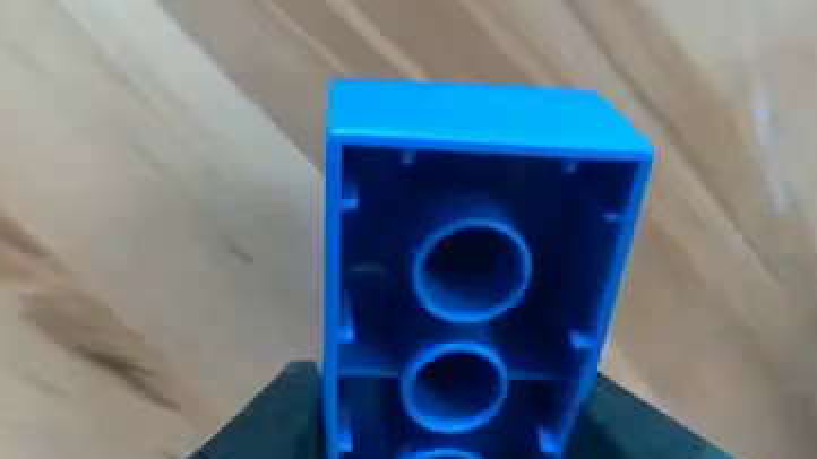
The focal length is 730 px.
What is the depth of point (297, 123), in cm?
11.5
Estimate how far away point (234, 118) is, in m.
0.12
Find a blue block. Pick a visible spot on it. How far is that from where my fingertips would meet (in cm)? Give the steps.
Where the fingertips would meet: at (431, 389), depth ≈ 10.9 cm
Blue block: at (462, 328), depth ≈ 8.4 cm
Forward = object depth − fingertip depth = 8.4 − 10.9 = -2.5 cm
Right of the fingertips ≈ 0.1 cm
Down from the fingertips ≈ -1.1 cm
Total distance = √(forward² + right² + down²) = √((-2.5)² + 0.1² + (-1.1)²) = 2.7 cm
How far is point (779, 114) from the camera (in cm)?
11.4
